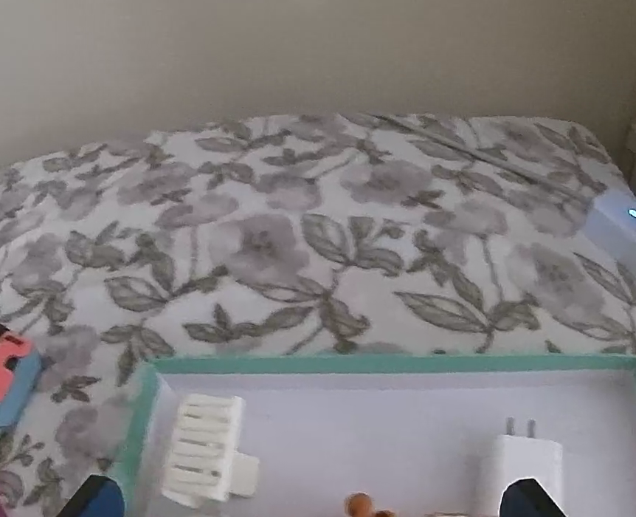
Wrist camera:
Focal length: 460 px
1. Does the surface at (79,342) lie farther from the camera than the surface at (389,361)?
yes
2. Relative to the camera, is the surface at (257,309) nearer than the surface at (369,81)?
yes
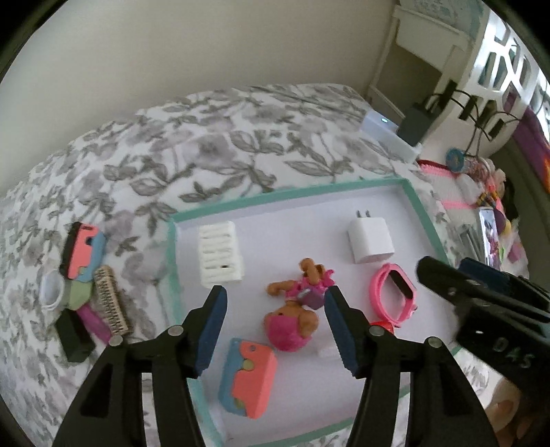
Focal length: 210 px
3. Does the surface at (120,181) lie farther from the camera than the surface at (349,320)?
yes
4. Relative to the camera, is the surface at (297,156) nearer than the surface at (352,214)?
no
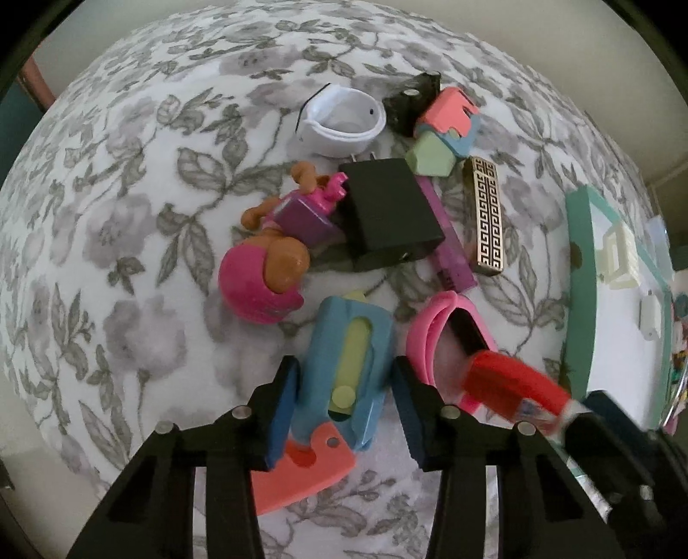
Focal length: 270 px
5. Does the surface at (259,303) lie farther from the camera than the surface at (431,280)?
no
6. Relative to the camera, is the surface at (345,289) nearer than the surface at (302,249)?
no
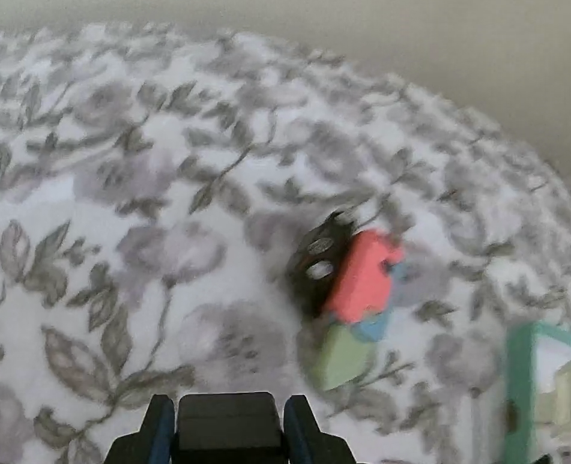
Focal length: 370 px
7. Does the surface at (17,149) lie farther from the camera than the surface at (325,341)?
yes
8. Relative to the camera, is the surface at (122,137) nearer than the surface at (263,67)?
yes
